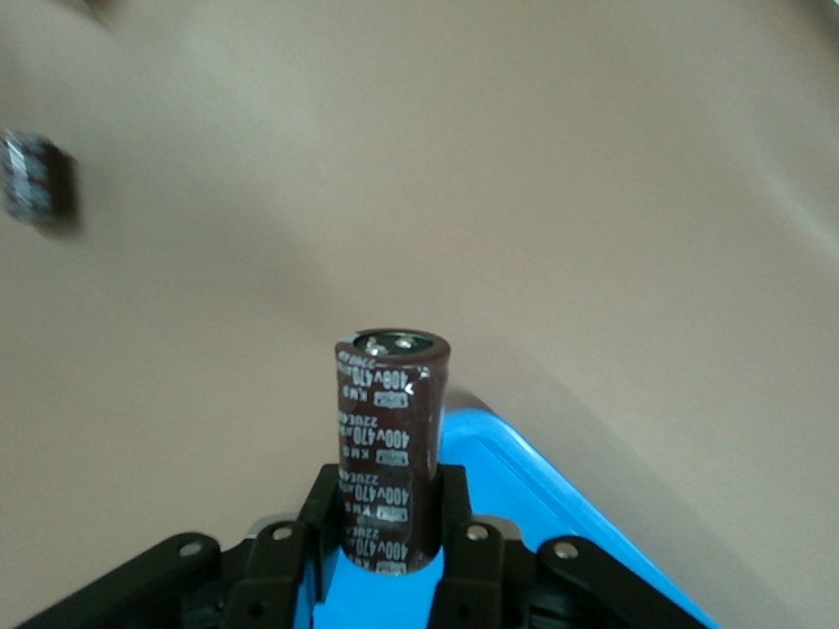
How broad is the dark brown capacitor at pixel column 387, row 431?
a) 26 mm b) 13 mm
a) 26 mm
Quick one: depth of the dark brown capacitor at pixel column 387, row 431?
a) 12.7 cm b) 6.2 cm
a) 12.7 cm
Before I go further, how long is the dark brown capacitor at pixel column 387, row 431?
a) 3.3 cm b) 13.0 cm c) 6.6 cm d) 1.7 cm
c) 6.6 cm
